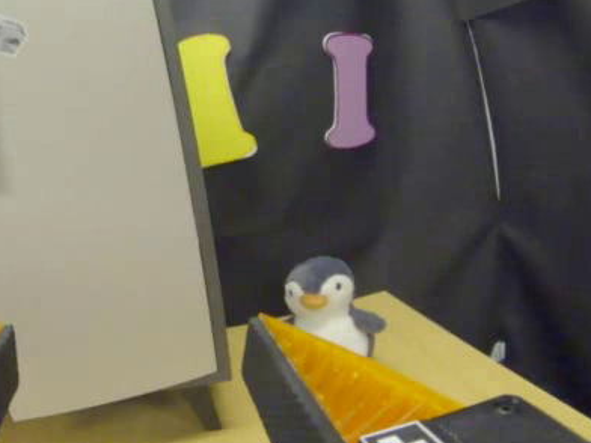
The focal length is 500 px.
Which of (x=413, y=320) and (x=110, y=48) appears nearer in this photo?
(x=110, y=48)

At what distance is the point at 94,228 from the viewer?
0.47 meters

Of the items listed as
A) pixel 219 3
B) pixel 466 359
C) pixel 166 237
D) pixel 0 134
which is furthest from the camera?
pixel 219 3

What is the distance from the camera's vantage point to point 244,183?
3.452ft

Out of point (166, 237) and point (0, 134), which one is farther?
point (166, 237)

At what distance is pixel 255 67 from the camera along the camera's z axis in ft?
3.25

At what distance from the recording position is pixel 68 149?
1.438ft

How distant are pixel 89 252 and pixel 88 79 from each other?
0.684ft

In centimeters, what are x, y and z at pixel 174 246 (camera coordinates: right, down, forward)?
(-13.3, 3.2, 52.5)

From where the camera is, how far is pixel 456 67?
1.10 meters

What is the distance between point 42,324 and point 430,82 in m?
1.01

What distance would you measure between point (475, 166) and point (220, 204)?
65.4cm

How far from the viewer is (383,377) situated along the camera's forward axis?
0.12 metres

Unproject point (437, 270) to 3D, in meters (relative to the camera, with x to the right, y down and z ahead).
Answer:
(0.387, 0.155, 1.254)

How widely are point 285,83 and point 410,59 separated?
0.33m

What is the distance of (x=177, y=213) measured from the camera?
521 mm

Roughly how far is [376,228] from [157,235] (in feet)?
2.51

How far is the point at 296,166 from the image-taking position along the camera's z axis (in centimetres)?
107.8

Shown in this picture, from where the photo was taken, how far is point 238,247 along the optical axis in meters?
1.10

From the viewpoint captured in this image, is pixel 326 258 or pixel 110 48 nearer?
pixel 110 48

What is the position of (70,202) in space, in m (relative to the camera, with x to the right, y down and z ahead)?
(-0.226, -0.018, 0.448)

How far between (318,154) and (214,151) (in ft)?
0.79

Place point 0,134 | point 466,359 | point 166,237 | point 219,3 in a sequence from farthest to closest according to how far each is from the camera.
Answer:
point 219,3
point 466,359
point 166,237
point 0,134
